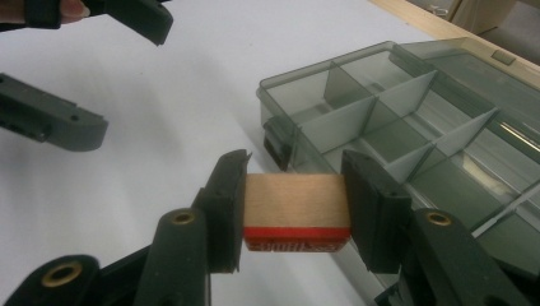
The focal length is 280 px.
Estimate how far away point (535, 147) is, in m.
0.17
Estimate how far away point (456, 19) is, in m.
1.43
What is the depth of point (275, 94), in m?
0.21
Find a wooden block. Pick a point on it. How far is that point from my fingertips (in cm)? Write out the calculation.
Where the fingertips would meet: at (291, 169), depth: about 11.2 cm
Wooden block: at (297, 221), depth: about 8.0 cm
Ahead = object depth - fingertip depth = 8.0 - 11.2 = -3.2 cm
Right of the fingertips: about -0.1 cm
Down from the fingertips: about 1.3 cm
Total distance = sqrt(ahead^2 + right^2 + down^2) = sqrt((-3.2)^2 + (-0.1)^2 + 1.3^2) = 3.5 cm
